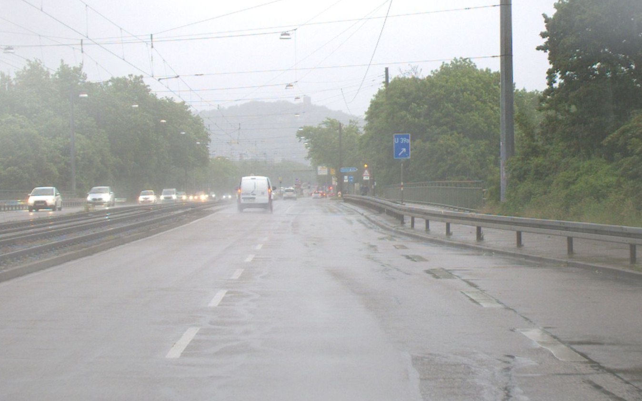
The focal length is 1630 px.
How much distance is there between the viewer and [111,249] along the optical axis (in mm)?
35511

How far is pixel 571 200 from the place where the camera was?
48220mm

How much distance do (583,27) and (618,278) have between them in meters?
21.7

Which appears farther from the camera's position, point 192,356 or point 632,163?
point 632,163

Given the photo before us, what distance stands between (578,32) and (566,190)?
17.8 feet

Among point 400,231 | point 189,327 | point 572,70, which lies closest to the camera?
point 189,327

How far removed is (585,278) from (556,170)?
28.3 metres

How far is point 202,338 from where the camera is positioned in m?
16.2

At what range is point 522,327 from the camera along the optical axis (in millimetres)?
17716

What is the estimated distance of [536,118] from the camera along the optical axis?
5684 cm

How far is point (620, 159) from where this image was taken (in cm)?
4756

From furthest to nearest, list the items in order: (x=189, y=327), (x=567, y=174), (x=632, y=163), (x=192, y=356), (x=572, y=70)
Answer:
(x=567, y=174), (x=572, y=70), (x=632, y=163), (x=189, y=327), (x=192, y=356)

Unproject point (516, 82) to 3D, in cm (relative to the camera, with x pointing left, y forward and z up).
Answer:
(-713, 5965, 431)

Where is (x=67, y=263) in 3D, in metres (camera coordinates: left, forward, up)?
(4.58, 29.52, -1.13)

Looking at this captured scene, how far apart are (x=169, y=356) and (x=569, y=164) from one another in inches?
1647

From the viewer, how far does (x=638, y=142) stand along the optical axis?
40354 mm

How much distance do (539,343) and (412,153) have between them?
4478cm

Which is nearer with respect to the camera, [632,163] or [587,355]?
[587,355]

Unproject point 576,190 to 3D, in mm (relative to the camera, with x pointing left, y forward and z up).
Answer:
(-7630, 48700, 301)

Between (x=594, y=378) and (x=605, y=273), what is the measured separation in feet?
50.6

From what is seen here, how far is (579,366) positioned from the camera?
14.0 meters

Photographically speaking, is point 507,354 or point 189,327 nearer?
point 507,354

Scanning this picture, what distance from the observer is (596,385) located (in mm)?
12615
